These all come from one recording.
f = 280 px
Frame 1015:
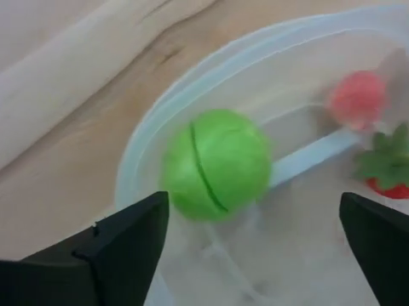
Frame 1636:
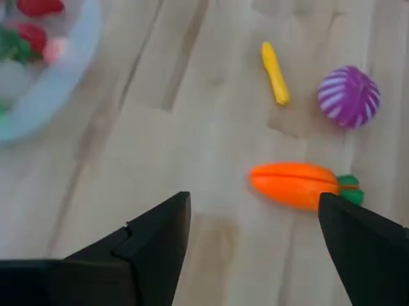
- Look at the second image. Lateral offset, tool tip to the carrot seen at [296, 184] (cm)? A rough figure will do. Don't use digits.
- Four centimetres right
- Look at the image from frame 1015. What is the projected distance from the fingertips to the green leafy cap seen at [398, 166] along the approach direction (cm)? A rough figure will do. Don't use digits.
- Three centimetres
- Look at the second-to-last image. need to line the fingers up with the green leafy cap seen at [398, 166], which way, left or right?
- Right
